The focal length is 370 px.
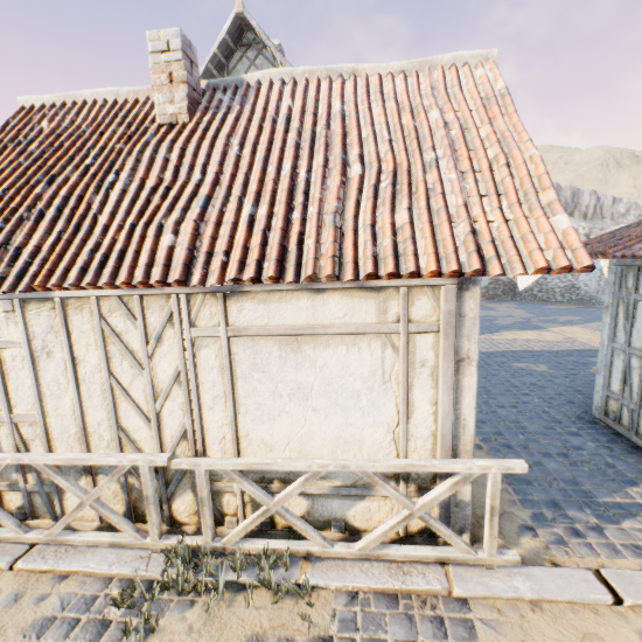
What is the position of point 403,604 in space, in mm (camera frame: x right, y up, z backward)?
(757, -2606, -3305)

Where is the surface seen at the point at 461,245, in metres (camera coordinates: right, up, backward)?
(1.34, 0.71, -3.58)

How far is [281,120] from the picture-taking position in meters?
5.32

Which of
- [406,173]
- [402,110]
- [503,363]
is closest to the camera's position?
[406,173]

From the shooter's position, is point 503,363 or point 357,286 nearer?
point 357,286

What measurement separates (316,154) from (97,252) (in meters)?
2.81

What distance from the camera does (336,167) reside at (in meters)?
4.49

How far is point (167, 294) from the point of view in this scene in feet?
12.7

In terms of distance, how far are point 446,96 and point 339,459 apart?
492 centimetres

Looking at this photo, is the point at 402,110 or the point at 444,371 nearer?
the point at 444,371

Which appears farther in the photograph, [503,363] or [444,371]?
[503,363]

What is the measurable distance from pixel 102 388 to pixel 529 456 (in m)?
6.06

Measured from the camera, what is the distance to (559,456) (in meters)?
5.68

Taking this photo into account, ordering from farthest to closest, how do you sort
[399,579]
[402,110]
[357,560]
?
[402,110] > [357,560] > [399,579]

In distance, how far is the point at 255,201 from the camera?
4.27 meters

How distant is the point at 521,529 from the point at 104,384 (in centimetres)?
499

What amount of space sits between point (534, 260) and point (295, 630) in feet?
12.6

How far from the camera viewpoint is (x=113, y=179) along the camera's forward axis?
4.88m

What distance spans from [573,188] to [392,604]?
169ft

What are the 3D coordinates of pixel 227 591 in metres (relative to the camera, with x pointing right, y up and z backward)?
(-0.92, -2.64, -3.53)

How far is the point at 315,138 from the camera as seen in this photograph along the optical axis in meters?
5.05

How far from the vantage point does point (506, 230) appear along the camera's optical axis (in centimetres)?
360

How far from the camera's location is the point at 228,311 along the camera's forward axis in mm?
3818
